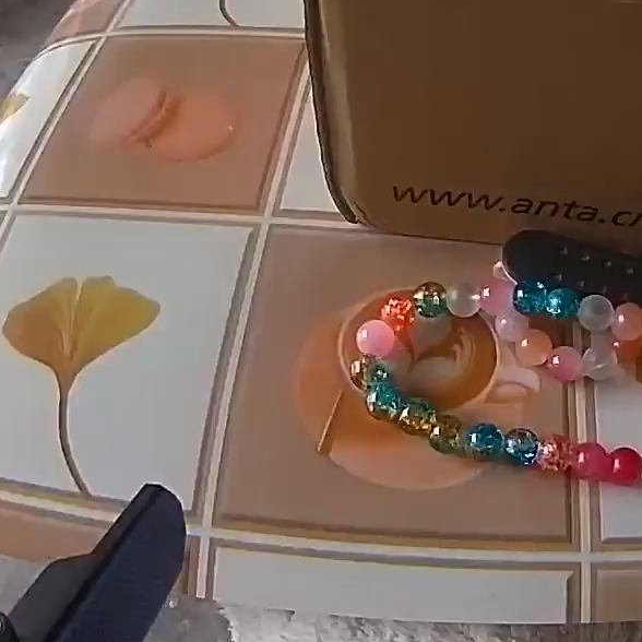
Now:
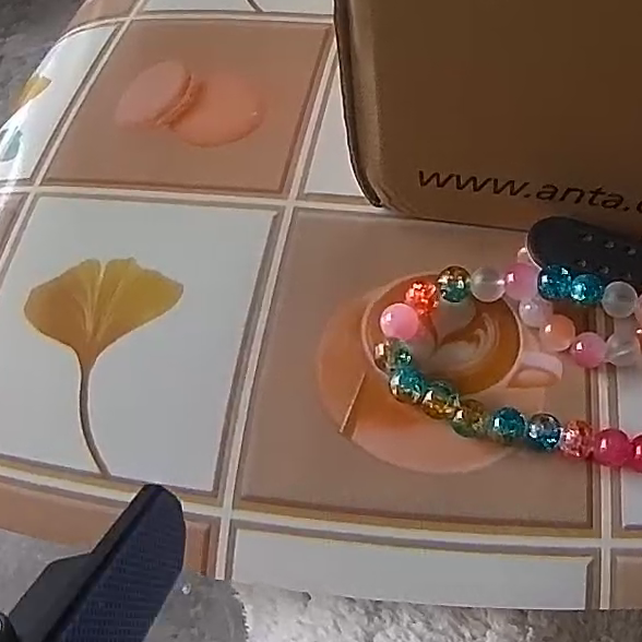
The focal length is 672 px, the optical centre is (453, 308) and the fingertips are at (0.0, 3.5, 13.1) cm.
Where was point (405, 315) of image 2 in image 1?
[381, 332]
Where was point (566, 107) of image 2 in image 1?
[535, 120]
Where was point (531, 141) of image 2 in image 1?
[505, 154]
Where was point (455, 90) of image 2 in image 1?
[423, 104]
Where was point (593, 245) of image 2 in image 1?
[569, 258]
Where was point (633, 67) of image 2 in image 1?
[602, 79]
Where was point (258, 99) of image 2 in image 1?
[233, 115]
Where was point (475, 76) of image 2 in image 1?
[442, 90]
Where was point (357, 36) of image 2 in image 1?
[329, 52]
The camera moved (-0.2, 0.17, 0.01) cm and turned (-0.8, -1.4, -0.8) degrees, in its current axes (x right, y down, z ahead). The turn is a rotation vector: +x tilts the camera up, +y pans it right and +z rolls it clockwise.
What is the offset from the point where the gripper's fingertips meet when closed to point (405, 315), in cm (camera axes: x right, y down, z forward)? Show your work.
Same point in image 1: (381, 332)
Lens distortion: small
Corrected for the turn = (381, 332) rotated by (0.8, 1.4, 0.8) degrees = (397, 322)
Parallax in x = 397 - 405 = -8 px, too small to triangulate
Estimated depth: about 19.0 cm
Right of the camera = (x - centre x) * depth / focal length = (405 - 453) * 19.0 / 672 = -1.4 cm
Down from the camera = (y - centre y) * depth / focal length = (315 - 308) * 19.0 / 672 = 0.2 cm
From the fingertips = (right, down, depth) - fingertips = (-1.4, 0.2, 19.0) - (0.0, 3.5, 13.1) = (-1.4, -3.3, 5.9) cm
Between the fingers? no
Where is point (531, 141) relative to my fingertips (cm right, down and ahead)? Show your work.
Same point in image 1: (505, 154)
Lens distortion: small
Corrected for the turn = (505, 154) rotated by (0.8, 1.4, 0.8) degrees = (524, 145)
Parallax in x = 524 - 531 = -7 px, too small to triangulate
Estimated depth: about 17.9 cm
Right of the camera: about 2.1 cm
Down from the camera: about -4.6 cm
From the fingertips = (right, down, depth) - fingertips = (2.1, -4.6, 17.9) - (0.0, 3.5, 13.1) = (2.1, -8.1, 4.8) cm
Between the fingers? no
